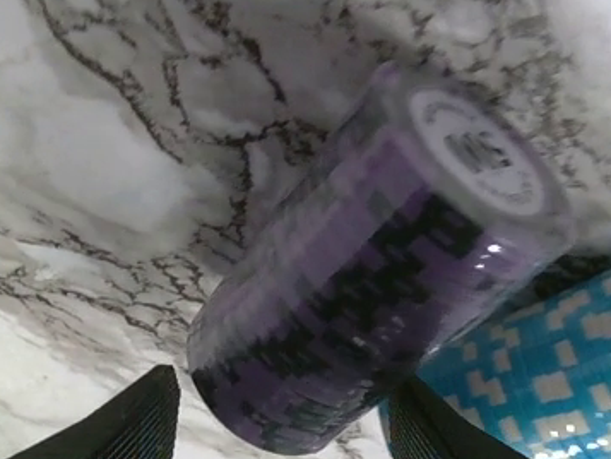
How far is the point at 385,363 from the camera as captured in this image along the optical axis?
0.358ft

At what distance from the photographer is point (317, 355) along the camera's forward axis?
0.358 feet

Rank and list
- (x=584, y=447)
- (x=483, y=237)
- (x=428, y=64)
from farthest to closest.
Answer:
1. (x=584, y=447)
2. (x=428, y=64)
3. (x=483, y=237)

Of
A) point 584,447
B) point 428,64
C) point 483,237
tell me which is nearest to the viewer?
point 483,237

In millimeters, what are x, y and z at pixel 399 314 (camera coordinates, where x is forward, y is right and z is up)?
(101, 14, -13)

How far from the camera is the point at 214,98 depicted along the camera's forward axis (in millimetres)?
119

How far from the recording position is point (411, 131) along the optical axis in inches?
3.78

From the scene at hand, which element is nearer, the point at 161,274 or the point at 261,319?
the point at 261,319

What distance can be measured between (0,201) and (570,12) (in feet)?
0.358

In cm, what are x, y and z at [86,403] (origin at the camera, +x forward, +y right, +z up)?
(18.7, -6.2, -4.9)

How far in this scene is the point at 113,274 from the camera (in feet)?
0.491

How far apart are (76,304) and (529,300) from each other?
109mm

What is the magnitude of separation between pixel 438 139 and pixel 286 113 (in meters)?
0.033

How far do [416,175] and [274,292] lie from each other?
3.2 centimetres

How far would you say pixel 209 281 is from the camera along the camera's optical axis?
153 millimetres

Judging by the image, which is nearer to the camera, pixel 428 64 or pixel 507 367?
pixel 428 64

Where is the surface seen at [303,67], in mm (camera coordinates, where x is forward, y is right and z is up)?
(116, 0, 27)

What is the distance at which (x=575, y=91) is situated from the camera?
0.122 meters

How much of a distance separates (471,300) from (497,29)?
0.149ft

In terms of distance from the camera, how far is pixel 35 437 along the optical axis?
0.199 metres

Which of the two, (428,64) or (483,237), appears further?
(428,64)

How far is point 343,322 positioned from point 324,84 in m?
0.042

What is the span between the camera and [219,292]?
127 mm
